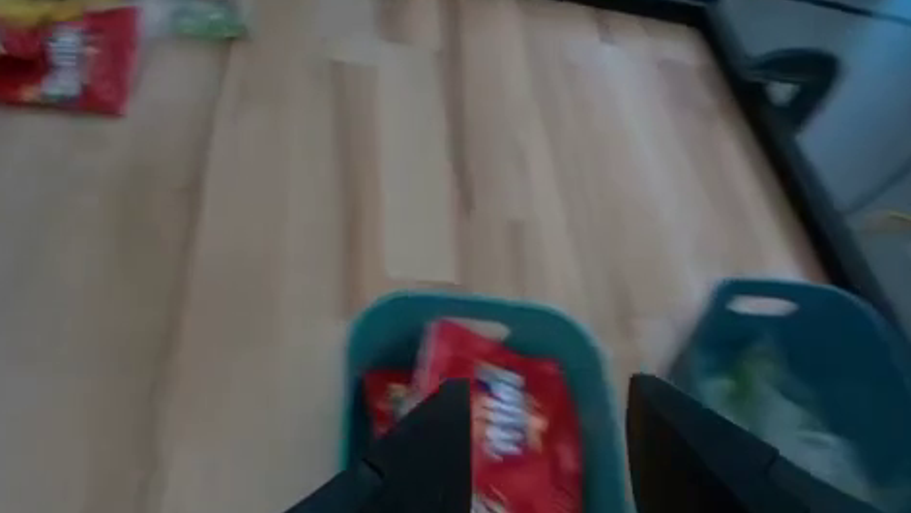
With respect to the red candy packet @ 80,76, does a leftward slide of the gripper in the camera image move it toward it or away from it? Answer: Toward it
Seen from the wrist camera, if a straight sideways move brings the gripper against the red candy packet @ 80,76, which side of the red candy packet @ 80,76, left or right, stays untouched? Answer: Left
